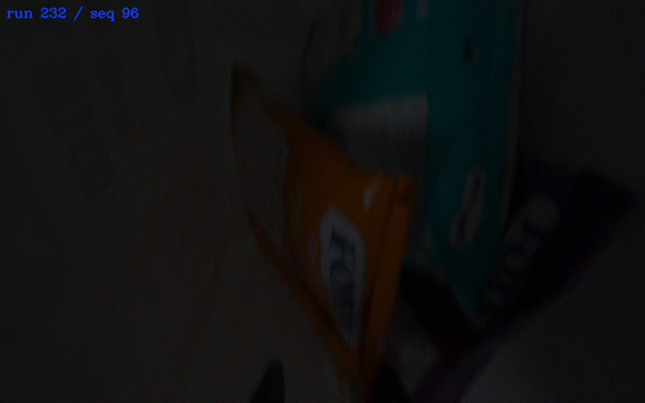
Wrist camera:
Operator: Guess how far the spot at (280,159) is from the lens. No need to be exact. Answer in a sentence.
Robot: The z-distance from the camera to the spot at (280,159) is 11cm.
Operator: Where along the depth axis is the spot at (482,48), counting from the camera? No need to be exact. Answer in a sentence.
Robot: Seen from the camera, the spot at (482,48) lies at a depth of 7cm.
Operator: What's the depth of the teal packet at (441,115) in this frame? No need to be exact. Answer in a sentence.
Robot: The distance between the camera and the teal packet at (441,115) comes out to 8cm.
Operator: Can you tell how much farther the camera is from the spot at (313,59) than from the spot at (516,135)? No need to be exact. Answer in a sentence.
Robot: Along the viewing axis, the spot at (313,59) lies beyond the spot at (516,135) by 5cm.
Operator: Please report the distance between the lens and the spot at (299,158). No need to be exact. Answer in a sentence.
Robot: Along the camera's viewing axis, the spot at (299,158) is 10cm out.
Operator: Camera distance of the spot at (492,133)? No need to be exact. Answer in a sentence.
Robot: Seen from the camera, the spot at (492,133) lies at a depth of 8cm.
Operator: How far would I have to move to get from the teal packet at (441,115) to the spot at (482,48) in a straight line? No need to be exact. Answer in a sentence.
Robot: The teal packet at (441,115) and the spot at (482,48) are 2cm apart.
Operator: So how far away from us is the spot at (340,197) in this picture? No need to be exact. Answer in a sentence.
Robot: Relative to the camera, the spot at (340,197) sits at a depth of 8cm.
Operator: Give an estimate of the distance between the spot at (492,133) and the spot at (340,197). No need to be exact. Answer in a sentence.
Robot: In the real scene, the spot at (492,133) and the spot at (340,197) are separated by 4cm, point to point.
